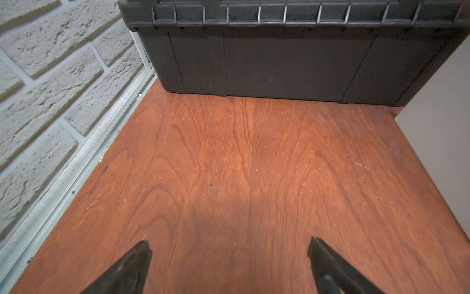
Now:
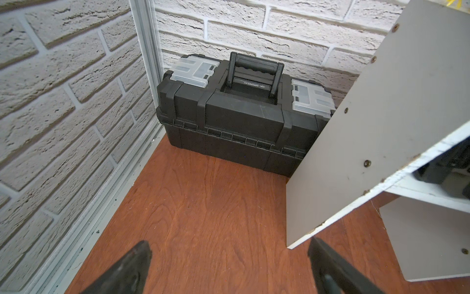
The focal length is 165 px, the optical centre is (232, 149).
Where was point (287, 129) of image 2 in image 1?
out of view
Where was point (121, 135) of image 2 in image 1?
[79, 86]
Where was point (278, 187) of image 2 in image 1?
[381, 125]
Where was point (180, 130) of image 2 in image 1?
[172, 42]
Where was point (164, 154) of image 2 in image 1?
[155, 106]
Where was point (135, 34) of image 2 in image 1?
out of view
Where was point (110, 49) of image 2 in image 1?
out of view
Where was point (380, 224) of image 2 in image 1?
out of view
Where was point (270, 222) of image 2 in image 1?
[399, 193]
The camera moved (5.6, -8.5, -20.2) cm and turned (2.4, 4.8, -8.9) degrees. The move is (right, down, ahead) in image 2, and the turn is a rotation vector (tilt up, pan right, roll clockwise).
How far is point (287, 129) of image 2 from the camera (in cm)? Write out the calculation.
Match in image 1: out of view, so can't triangulate
Depth by eye ≈ 33.1 cm
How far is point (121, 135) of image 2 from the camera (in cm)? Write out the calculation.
Match in image 1: (79, 86)
Lens distortion: small
Without the rotation = (79, 86) rotated by (-2.4, -4.8, 8.9) degrees = (67, 64)
Disparity in y = 64 - 135 = -71 px
Pixels from centre = 64 - 149 = -85 px
Depth = (focal length * move down - pixels from centre * move ahead) / disparity = (165 * (-8.5) - (-85) * (-20.2)) / (-71) = (-1402.5 - 1717) / (-71) = -3119.5 / (-71) = 43.9 cm
